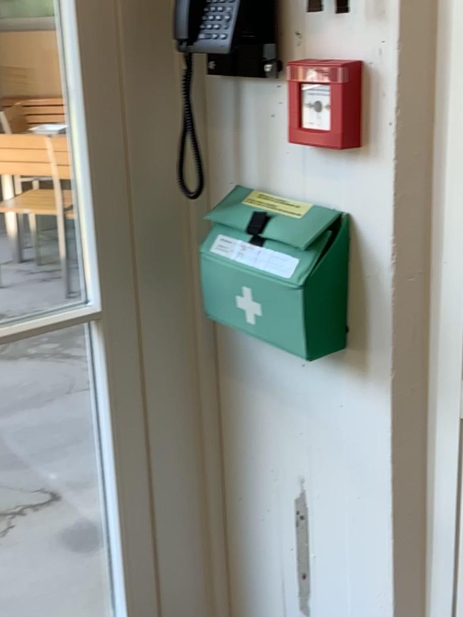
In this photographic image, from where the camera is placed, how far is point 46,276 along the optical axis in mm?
2751

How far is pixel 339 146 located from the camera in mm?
1562

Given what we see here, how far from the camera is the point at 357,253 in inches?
62.9

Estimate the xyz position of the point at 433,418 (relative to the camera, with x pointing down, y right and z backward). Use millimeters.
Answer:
(184, 336, -1621)

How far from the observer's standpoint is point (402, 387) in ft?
5.32

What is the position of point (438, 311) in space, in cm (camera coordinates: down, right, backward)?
(1, 33, -157)

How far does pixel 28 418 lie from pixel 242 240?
1.52 m

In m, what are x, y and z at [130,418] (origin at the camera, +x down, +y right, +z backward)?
(0.23, -0.21, -1.98)

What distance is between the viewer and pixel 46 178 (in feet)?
7.10

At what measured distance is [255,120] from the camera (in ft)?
5.77

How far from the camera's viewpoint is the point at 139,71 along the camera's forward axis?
70.4 inches

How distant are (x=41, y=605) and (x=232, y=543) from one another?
620 millimetres

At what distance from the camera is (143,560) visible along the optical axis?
2.10 meters

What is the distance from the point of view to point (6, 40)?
103 inches

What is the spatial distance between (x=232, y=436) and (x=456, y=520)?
23.0 inches

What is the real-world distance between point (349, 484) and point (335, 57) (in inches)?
30.2
